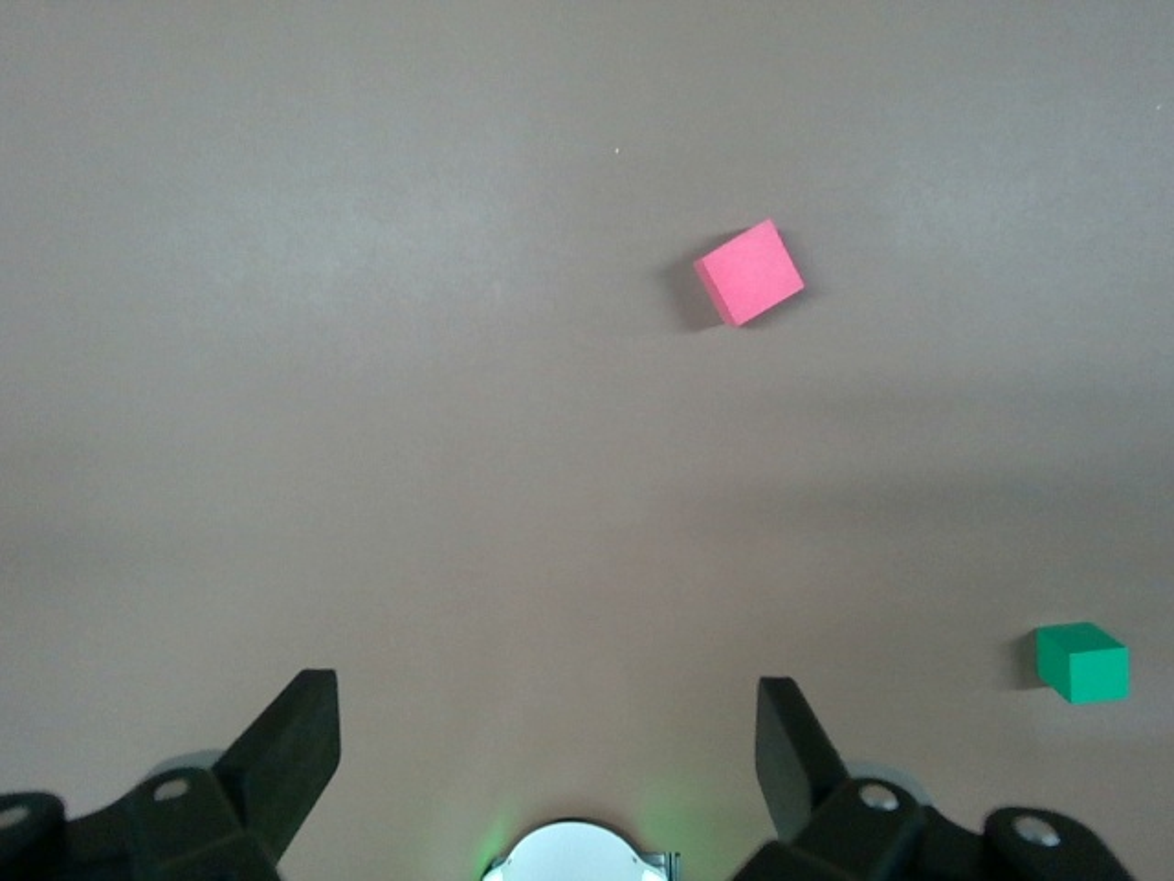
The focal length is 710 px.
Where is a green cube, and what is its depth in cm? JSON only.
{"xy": [1083, 661], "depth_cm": 60.9}
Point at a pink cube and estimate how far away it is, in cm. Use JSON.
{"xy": [747, 276], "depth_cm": 54.5}
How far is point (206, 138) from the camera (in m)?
0.592
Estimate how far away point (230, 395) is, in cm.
63.6
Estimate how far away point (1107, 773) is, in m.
0.687
